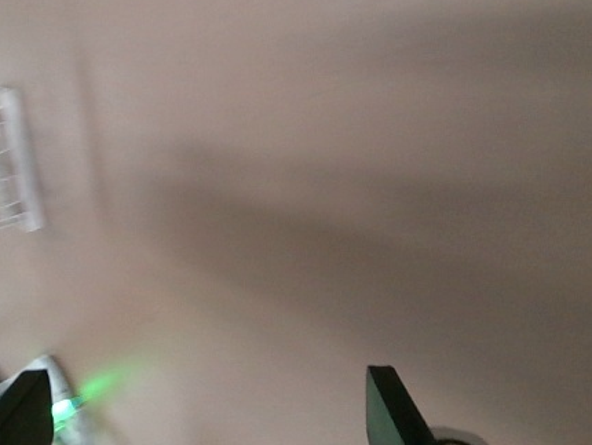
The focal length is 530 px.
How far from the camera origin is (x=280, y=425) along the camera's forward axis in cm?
54.1

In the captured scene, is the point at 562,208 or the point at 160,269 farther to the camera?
the point at 160,269

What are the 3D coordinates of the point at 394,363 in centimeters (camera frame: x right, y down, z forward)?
(7.2, 10.4, 41.3)

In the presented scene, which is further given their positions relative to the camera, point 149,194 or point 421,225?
point 149,194

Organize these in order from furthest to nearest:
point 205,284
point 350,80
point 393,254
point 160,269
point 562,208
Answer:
point 160,269, point 205,284, point 393,254, point 350,80, point 562,208

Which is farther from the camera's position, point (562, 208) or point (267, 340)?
point (267, 340)

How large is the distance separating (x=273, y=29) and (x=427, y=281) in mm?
210

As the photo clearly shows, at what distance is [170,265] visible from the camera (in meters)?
0.592

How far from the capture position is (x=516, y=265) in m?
0.324

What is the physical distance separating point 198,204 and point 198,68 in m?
0.134

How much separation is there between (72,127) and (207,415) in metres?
0.395

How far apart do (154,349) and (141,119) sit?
0.309 m

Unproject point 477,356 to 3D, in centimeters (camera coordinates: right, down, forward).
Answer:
(11.6, 8.6, 36.3)

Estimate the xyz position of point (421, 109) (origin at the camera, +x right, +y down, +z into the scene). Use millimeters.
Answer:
(76, -69, 330)

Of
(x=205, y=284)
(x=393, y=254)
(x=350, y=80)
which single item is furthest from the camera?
(x=205, y=284)

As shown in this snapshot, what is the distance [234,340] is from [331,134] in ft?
0.870

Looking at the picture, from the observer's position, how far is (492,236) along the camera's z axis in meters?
0.328

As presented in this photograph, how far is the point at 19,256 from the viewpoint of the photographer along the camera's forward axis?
0.963 metres

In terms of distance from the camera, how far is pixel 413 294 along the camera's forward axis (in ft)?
1.246

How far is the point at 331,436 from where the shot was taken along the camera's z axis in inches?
19.35

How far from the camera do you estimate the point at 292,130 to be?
16.01 inches

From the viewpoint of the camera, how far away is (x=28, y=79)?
0.705 m

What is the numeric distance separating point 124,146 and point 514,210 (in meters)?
0.420
